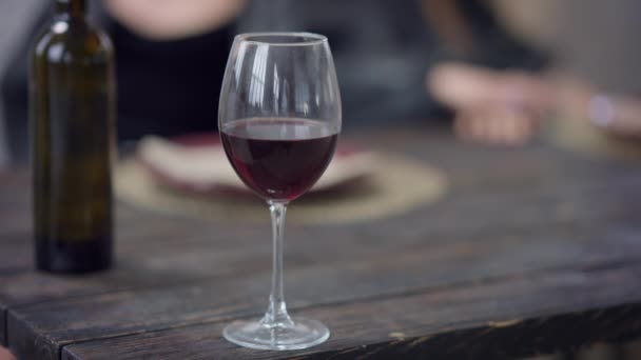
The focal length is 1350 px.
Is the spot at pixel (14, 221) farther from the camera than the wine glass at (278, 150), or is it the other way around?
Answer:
the spot at pixel (14, 221)
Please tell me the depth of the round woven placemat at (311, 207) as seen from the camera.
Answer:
approximately 1370mm
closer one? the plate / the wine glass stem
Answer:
the wine glass stem
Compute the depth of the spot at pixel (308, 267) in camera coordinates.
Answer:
approximately 1182mm
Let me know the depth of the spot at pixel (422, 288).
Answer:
approximately 1126mm
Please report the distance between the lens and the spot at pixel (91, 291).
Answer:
approximately 1106mm
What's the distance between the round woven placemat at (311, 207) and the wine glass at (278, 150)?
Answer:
approximately 398mm
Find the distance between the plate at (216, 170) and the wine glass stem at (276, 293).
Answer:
approximately 452mm
